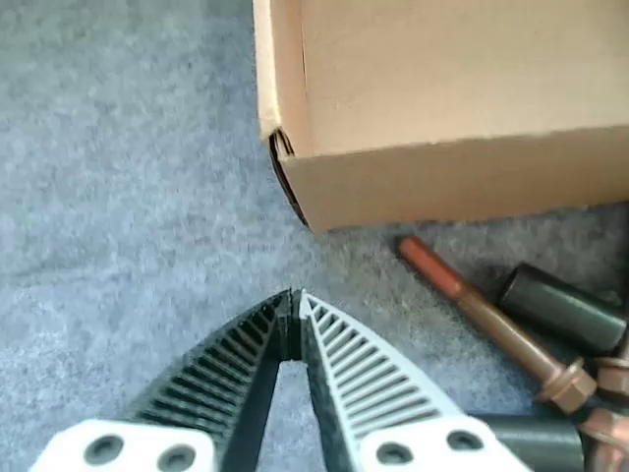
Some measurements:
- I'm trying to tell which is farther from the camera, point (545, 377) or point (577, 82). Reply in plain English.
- In terms of distance to the camera, between point (545, 377) and point (577, 82) the larger belongs to point (577, 82).
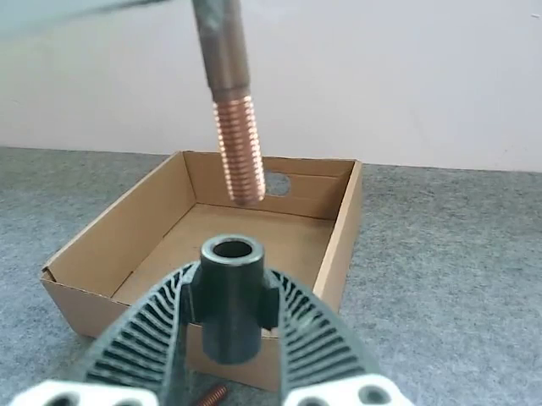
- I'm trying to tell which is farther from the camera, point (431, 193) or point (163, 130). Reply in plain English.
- In terms of distance to the camera, between point (431, 193) and point (163, 130) the larger belongs to point (163, 130).
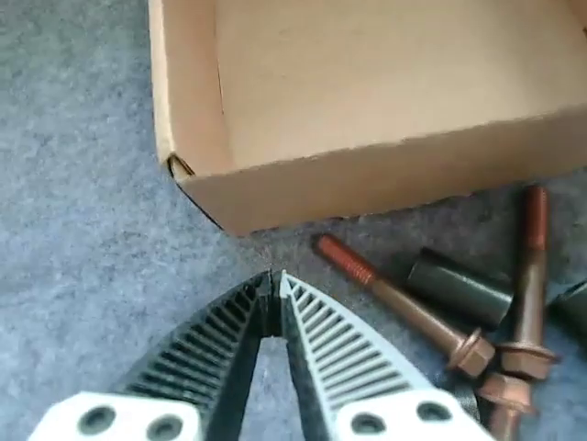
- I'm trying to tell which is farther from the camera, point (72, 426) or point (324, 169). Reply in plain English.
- In terms of distance to the camera, between point (72, 426) and point (324, 169) the larger belongs to point (324, 169).
